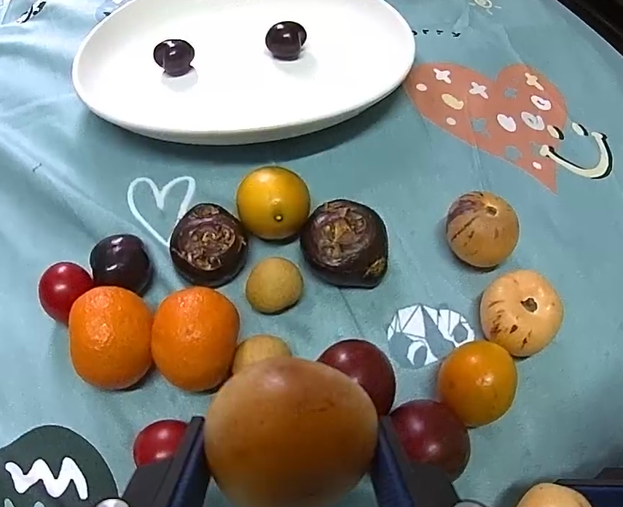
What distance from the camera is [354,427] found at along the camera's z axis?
9.6 cm

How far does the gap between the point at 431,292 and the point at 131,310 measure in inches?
5.87

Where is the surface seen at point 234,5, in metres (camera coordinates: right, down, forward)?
(-0.067, -0.232, 0.367)

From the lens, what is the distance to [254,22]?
35.5 cm

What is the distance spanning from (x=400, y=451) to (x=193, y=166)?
0.216 m

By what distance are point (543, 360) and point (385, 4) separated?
298 millimetres

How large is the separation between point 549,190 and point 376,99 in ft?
0.435

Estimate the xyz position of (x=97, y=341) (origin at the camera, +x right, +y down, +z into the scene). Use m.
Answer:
(-0.089, 0.035, 0.168)

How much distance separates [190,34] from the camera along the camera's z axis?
0.345 meters

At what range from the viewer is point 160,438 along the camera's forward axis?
16.0 centimetres

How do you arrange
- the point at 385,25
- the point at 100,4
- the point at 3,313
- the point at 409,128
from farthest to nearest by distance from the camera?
the point at 100,4
the point at 385,25
the point at 409,128
the point at 3,313

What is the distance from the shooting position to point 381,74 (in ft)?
0.999

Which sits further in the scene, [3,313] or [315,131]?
[315,131]

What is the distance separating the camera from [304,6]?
0.366 m

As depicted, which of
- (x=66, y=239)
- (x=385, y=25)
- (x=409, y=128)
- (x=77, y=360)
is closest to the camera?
(x=77, y=360)

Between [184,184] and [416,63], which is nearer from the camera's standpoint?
[184,184]

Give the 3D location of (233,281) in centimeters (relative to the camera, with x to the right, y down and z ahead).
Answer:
(-4.0, 1.4, 22.6)

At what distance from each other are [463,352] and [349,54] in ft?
0.823

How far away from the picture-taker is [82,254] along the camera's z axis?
230 mm

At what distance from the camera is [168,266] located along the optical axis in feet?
0.737

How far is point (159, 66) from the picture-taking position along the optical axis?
305 mm

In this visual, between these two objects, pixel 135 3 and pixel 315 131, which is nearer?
pixel 315 131

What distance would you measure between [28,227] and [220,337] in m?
0.161
